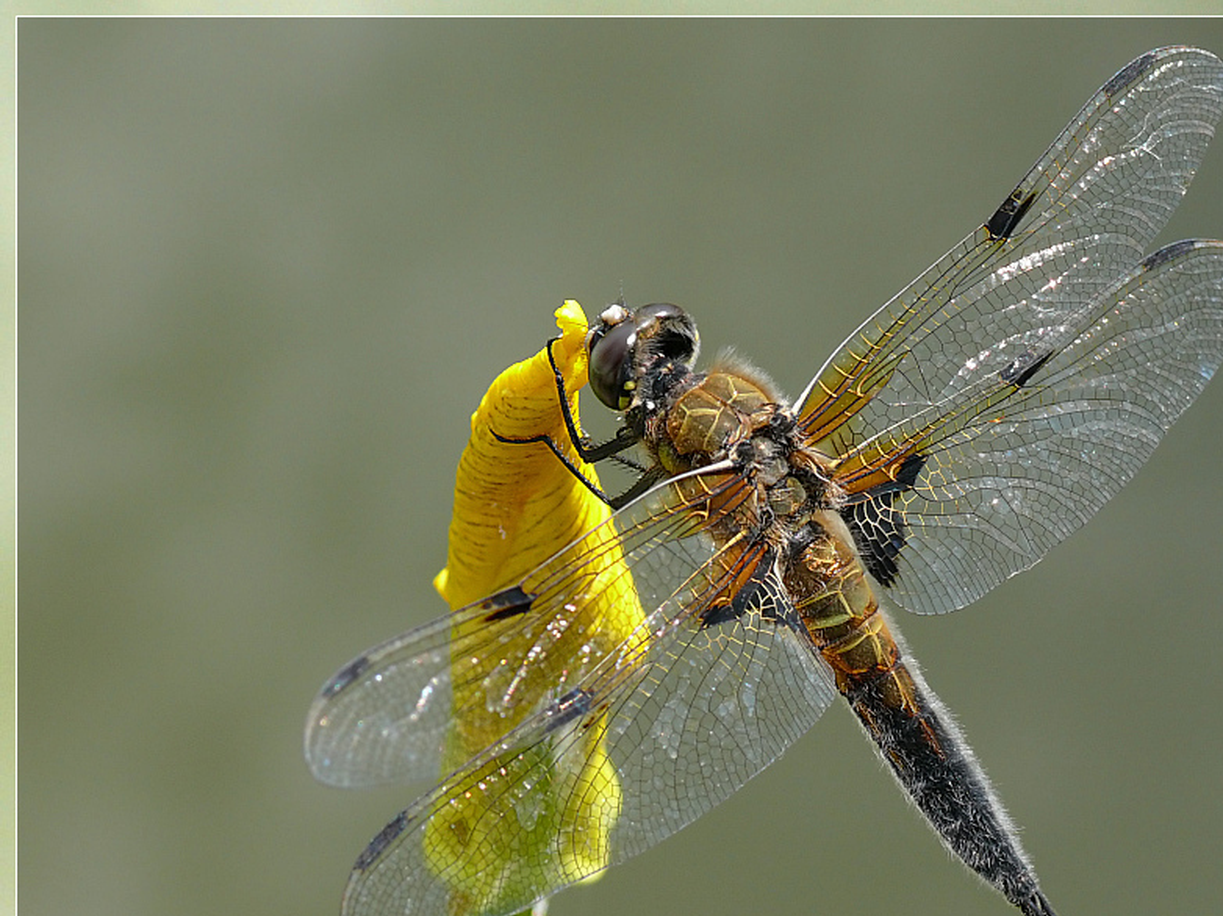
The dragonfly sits 9.5cm from the camera.
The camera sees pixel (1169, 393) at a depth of 9.7cm.
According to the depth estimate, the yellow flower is 8.7cm from the camera.
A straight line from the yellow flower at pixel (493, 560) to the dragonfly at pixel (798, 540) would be 1.9cm long.
